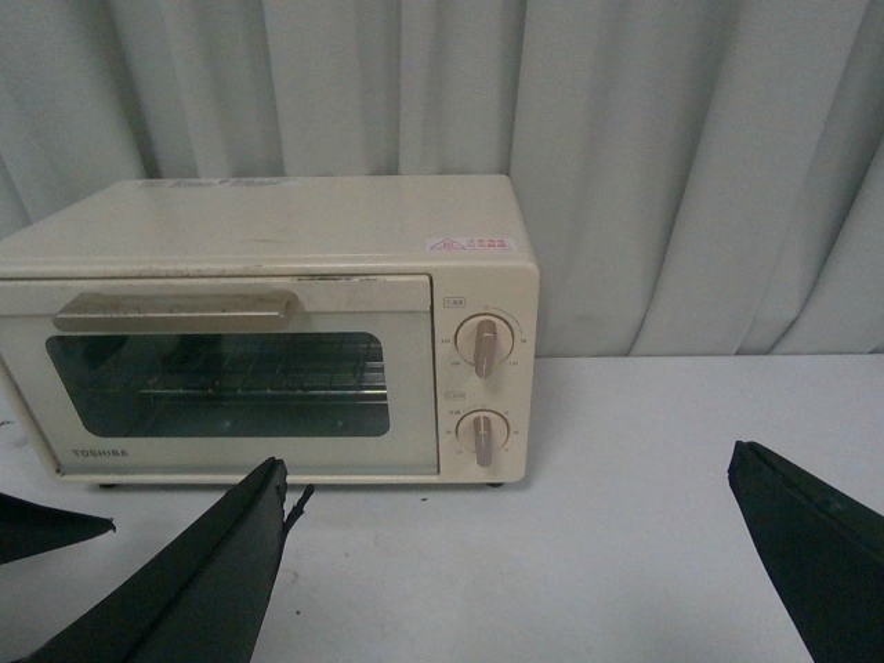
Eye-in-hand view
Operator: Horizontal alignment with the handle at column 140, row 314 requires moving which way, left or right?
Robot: Left.
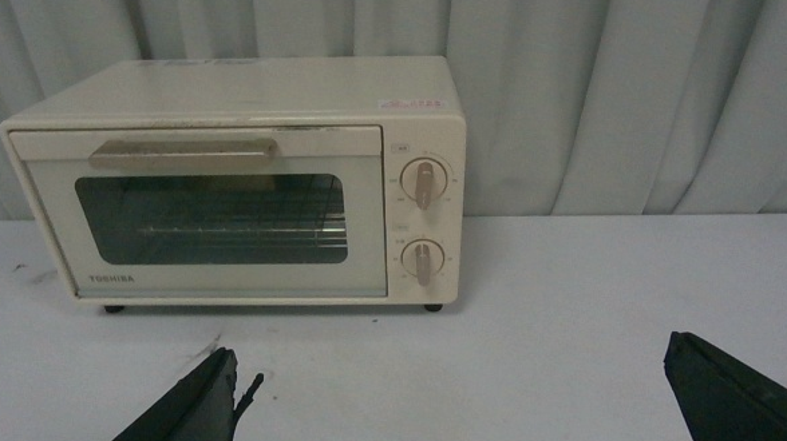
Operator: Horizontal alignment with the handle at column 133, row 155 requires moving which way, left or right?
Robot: Left.
